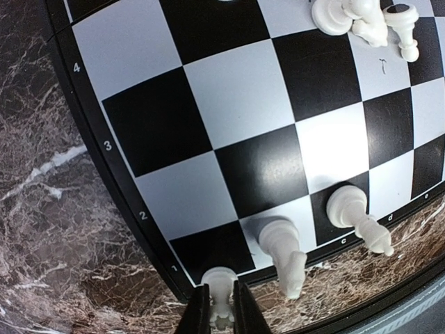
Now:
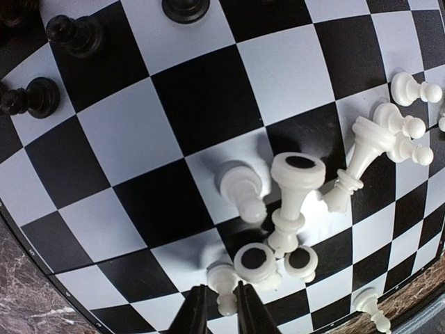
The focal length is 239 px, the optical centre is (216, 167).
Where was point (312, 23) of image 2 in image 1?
out of view
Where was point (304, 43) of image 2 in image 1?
out of view
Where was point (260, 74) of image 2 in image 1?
out of view
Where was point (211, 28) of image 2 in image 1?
out of view
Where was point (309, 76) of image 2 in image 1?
out of view
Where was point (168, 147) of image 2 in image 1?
out of view
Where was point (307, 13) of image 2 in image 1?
out of view
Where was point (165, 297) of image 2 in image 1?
[247, 48]
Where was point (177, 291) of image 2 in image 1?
[267, 35]
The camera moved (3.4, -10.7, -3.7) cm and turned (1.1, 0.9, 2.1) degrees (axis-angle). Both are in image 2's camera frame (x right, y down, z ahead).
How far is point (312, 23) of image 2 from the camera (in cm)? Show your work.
Match in image 1: out of view, so can't triangulate
Depth by eye ~ 7.3 cm
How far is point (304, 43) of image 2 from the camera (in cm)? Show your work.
Match in image 1: out of view, so can't triangulate
Depth by eye ~ 7.6 cm
